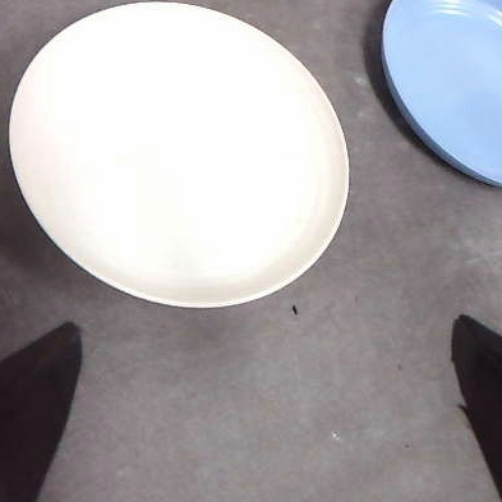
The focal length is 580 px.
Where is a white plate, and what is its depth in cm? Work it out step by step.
Location: (179, 155)
Endpoints: (10, 155), (346, 155)
Apparent span = 346 - 10 = 336 px
Real span ~ 20.2 cm
Distance = focal length * real span / apparent span = 580 * 20.2 / 336 = 34.9 cm
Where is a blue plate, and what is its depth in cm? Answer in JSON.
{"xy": [489, 79], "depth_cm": 48.9}
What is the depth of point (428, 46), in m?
0.477
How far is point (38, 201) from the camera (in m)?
0.305
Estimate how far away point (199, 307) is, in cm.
30.1
